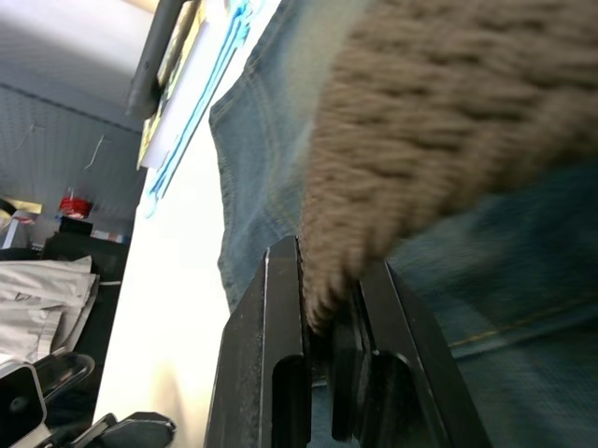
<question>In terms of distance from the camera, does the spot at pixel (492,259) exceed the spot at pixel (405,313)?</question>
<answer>yes</answer>
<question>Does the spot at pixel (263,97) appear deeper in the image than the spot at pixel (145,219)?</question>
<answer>no</answer>
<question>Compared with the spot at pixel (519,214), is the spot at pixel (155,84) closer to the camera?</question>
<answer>no</answer>
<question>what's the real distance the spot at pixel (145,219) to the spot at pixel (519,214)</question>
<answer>roughly 62 centimeters</answer>
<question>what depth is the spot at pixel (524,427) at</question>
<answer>The depth is 8 centimeters.</answer>
